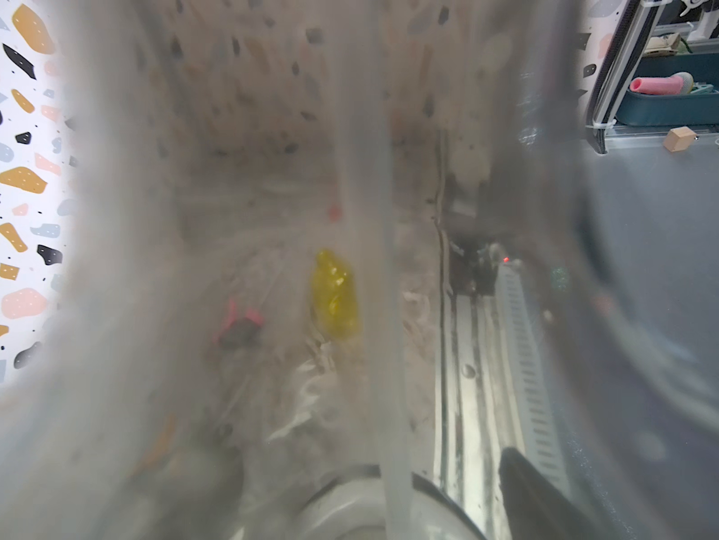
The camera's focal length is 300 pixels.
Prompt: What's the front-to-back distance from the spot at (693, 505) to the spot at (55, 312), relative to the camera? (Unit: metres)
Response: 0.335 m

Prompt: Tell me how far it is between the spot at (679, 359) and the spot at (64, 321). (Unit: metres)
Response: 0.999 m

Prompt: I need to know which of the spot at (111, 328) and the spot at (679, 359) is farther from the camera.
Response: The spot at (111, 328)

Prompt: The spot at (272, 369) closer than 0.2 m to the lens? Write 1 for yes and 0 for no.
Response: 0

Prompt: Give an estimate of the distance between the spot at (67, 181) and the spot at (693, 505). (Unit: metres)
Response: 1.064 m

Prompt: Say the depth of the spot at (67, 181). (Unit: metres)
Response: 0.637 m

